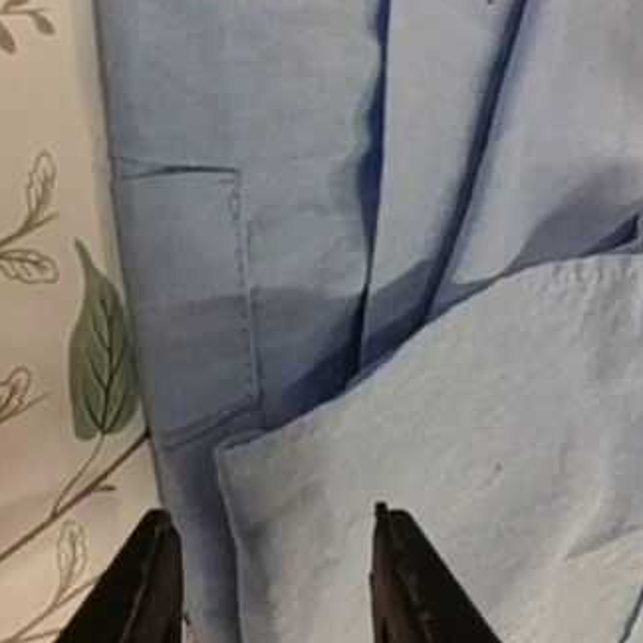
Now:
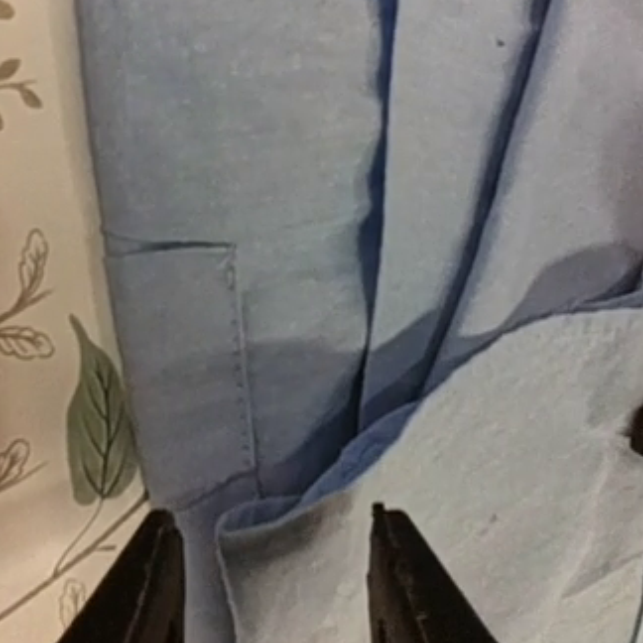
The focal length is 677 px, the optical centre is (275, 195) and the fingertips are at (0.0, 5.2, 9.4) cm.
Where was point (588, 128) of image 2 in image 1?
[574, 87]
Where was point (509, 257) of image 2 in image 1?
[502, 204]
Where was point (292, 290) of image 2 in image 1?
[295, 222]
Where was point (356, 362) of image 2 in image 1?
[357, 297]
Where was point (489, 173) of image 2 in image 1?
[481, 122]
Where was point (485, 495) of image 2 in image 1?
[489, 442]
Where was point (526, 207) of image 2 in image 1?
[518, 157]
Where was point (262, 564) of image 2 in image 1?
[265, 493]
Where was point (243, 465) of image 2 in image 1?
[246, 399]
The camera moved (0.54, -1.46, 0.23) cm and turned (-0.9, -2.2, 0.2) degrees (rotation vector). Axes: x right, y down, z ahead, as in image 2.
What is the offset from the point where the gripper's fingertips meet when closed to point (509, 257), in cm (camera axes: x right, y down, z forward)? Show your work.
Match in image 1: (502, 204)
Lens distortion: small
Without the rotation = (502, 204) rotated by (0.9, 2.2, -0.2) degrees = (531, 193)
Disparity in y = 193 - 257 = -64 px
Pixels from centre = 193 - 195 = -2 px
Depth = (focal length * move down - pixels from centre * move ahead) / disparity = (677 * (-1.46) - (-2) * 0.23) / (-64) = (-988.42 - (-0.46)) / (-64) = -987.96 / (-64) = 15.4 cm
Right of the camera ≈ 5.6 cm
Down from the camera ≈ 1.5 cm
Offset = (right, down, depth) - fingertips = (5.6, 1.5, 15.4) - (0.0, 5.2, 9.4) = (5.6, -3.7, 6.0) cm
If I closed now, would that point be between the fingertips? no
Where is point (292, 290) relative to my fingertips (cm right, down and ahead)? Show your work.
Match in image 1: (295, 222)
Lens distortion: small
Without the rotation = (295, 222) rotated by (0.9, 2.2, -0.2) degrees = (321, 211)
Disparity in y = 211 - 290 = -79 px
Pixels from centre = 211 - 195 = 16 px
Depth = (focal length * move down - pixels from centre * move ahead) / disparity = (677 * (-1.46) - 16 * 0.23) / (-79) = (-988.42 - 3.68) / (-79) = -992.1 / (-79) = 12.6 cm
Right of the camera = (x - centre x) * depth / focal length = (292 - 275) * 12.6 / 677 = 0.3 cm
Down from the camera = (y - centre y) * depth / focal length = (290 - 195) * 12.6 / 677 = 1.8 cm
Offset = (right, down, depth) - fingertips = (0.3, 1.8, 12.6) - (0.0, 5.2, 9.4) = (0.3, -3.4, 3.2) cm
If I closed now, would that point be between the fingertips? no
